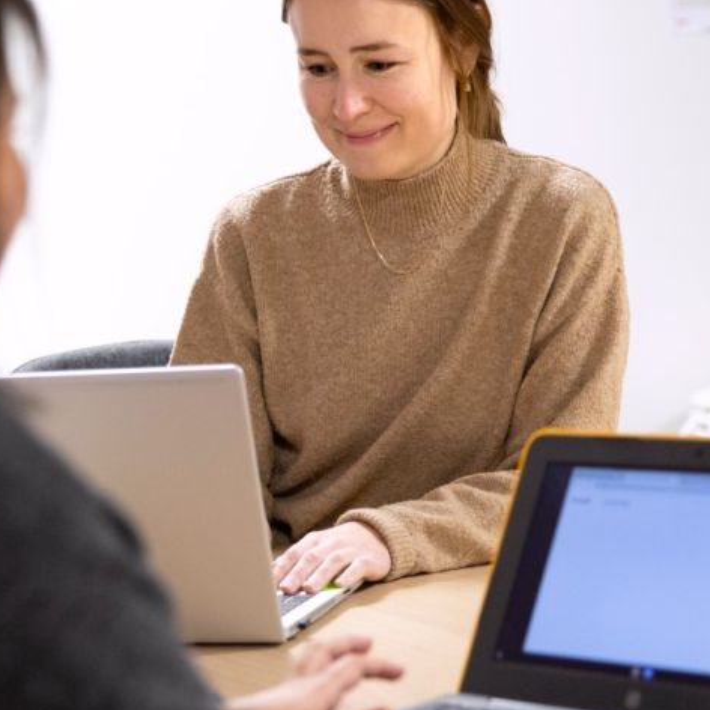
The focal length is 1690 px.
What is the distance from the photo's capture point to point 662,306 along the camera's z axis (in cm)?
450

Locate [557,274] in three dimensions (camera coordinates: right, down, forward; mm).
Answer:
(244, -97, 2052)

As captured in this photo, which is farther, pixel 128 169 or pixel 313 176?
pixel 128 169

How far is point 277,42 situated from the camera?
3.86 meters

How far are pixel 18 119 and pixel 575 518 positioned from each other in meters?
0.56

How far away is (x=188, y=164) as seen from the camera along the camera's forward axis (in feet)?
12.4

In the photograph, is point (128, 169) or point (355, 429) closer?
point (355, 429)

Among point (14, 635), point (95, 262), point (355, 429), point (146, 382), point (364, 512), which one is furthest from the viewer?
point (95, 262)

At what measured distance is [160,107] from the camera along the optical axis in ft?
12.3

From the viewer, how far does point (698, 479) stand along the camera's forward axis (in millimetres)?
1221

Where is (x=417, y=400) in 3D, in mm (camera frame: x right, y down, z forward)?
(77, 56, 2077)

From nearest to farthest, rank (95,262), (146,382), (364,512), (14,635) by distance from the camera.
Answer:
(14,635)
(146,382)
(364,512)
(95,262)

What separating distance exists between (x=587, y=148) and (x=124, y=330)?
1343mm

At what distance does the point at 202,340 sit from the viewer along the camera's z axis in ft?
7.13

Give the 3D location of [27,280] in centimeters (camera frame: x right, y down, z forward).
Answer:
(-67, -15, 345)

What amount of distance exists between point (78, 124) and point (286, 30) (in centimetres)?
54

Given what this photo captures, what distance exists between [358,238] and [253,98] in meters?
1.76

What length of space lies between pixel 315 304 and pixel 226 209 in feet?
0.65

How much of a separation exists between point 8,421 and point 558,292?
1.35 meters

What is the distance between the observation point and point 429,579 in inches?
68.7

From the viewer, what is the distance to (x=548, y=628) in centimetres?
123

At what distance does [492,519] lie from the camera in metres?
1.81

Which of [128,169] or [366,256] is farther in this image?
[128,169]
